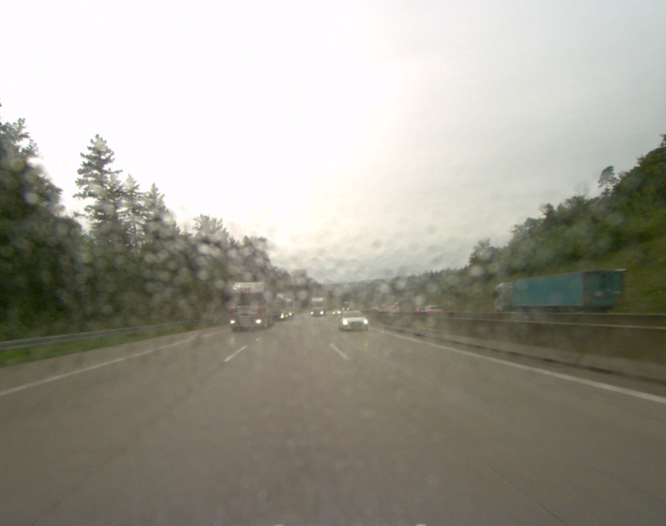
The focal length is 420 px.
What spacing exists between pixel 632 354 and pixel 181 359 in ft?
40.7

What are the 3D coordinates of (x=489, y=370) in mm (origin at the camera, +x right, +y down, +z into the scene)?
(3789, 2758, 10929)

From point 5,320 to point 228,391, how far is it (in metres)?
18.0

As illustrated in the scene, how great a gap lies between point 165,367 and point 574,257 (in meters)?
66.5

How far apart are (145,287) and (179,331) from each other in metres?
16.4

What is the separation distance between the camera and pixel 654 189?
238ft

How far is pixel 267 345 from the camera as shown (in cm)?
1915

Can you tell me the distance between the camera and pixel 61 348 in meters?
17.4

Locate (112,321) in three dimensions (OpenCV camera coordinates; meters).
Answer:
(-16.33, 4.26, 28.80)

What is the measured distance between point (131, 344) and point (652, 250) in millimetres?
52141

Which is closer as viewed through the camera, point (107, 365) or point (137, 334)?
point (107, 365)

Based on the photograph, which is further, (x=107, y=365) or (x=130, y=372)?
(x=107, y=365)

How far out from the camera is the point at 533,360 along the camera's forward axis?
12372 millimetres

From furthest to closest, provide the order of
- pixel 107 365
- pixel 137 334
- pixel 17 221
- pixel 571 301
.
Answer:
pixel 571 301 → pixel 137 334 → pixel 17 221 → pixel 107 365

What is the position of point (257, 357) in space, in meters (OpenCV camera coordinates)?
(-2.79, 3.37, 14.47)

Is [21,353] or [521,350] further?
[21,353]

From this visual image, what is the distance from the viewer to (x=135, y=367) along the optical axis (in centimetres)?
1207

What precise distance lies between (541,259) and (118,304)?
67.9 meters

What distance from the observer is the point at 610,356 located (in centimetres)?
982

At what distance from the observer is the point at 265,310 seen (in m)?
34.2

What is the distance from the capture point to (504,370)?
11.1m

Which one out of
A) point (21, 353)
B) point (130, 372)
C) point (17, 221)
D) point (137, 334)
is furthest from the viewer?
point (137, 334)

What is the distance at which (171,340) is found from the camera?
77.0ft
